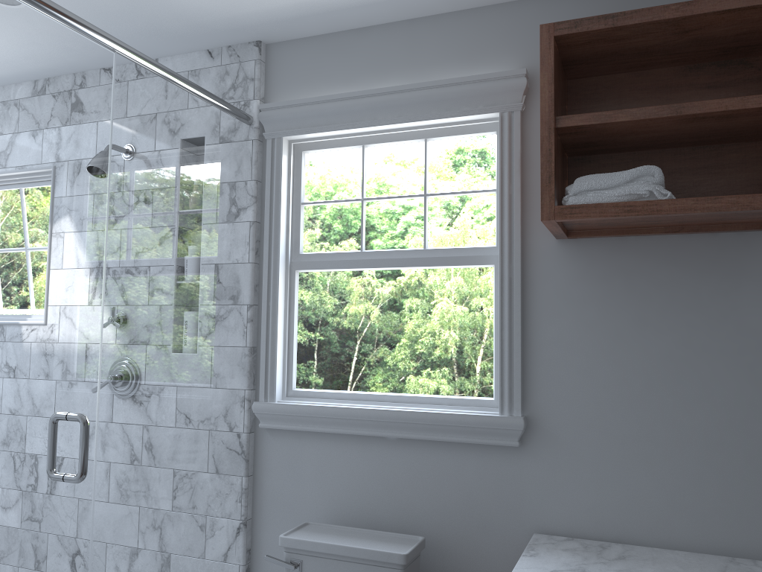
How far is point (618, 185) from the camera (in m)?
1.854
